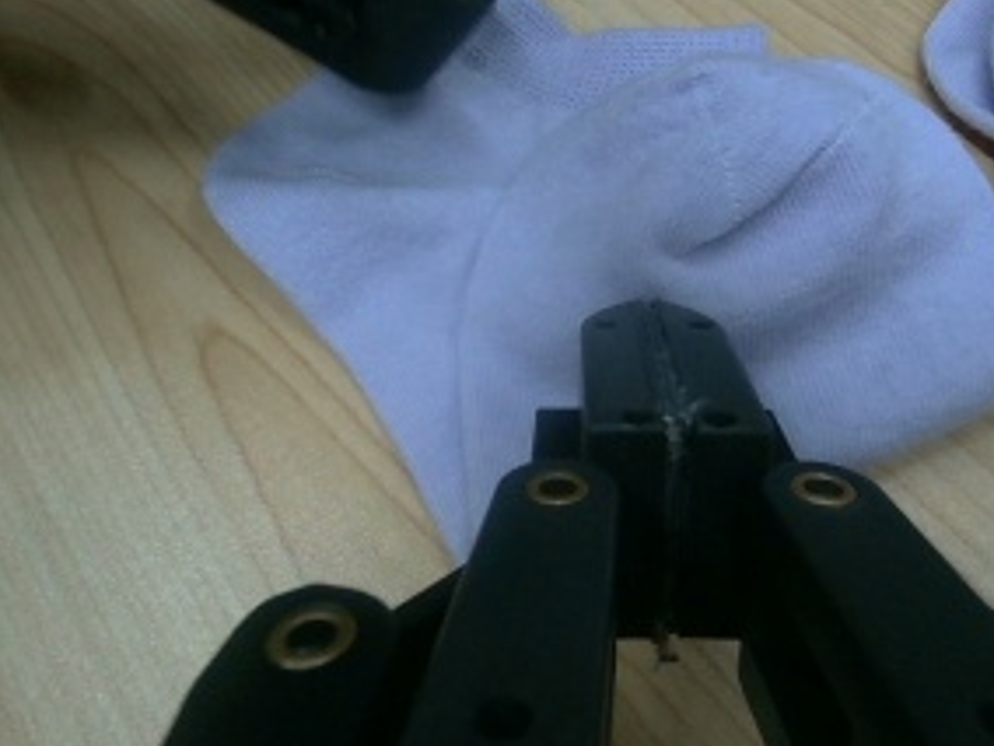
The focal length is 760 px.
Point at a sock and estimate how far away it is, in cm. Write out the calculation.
Position in the image: (610, 169)
Edge pixels: (368, 393), (918, 108)
Apparent size = √((918 - 368)² + (393 - 108)²) = 619 px
Real size ≈ 8.6 cm
Depth = focal length · real size / apparent size = 760 · 8.6 / 619 = 10.6 cm
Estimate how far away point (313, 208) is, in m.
0.126
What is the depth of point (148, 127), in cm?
14.3
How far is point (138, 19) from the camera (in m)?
0.156
